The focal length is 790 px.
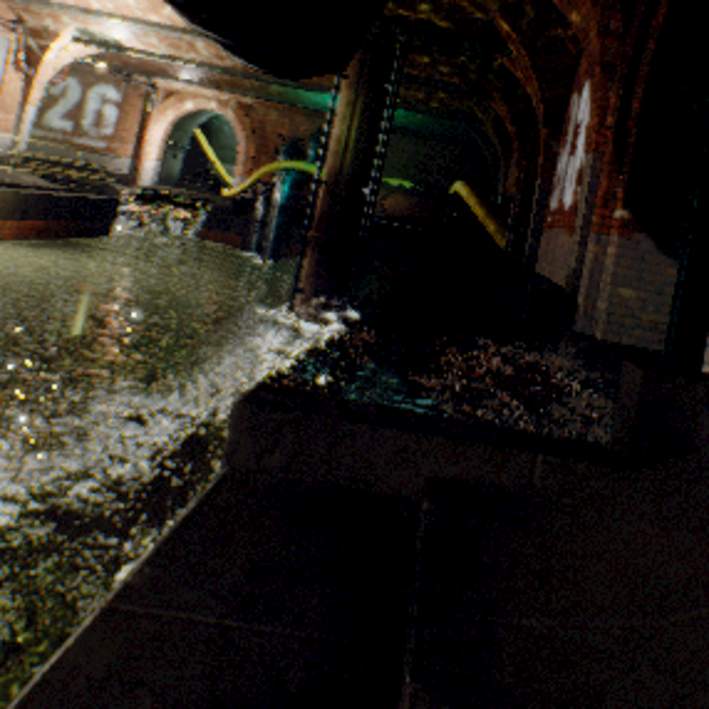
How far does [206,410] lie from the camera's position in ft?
79.9

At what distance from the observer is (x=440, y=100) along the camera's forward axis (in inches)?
848

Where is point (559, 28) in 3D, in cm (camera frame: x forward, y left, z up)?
(1120, -310, 499)

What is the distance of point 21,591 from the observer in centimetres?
1402

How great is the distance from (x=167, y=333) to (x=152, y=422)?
8.97 meters

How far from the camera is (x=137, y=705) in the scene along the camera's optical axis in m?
2.16

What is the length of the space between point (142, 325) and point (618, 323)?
86.3 ft

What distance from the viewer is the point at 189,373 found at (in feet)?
93.7

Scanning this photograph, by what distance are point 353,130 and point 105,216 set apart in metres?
13.0

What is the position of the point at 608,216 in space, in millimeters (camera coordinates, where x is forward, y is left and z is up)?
(7588, -2551, 1363)

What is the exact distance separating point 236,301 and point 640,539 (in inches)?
1125

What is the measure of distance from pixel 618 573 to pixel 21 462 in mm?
17653

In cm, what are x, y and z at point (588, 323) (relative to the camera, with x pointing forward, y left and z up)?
(779, -236, 31)

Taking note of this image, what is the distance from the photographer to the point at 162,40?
2195cm

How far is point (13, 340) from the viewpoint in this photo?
75.7 ft

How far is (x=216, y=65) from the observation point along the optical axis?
75.0ft

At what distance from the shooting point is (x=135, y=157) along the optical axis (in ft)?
110
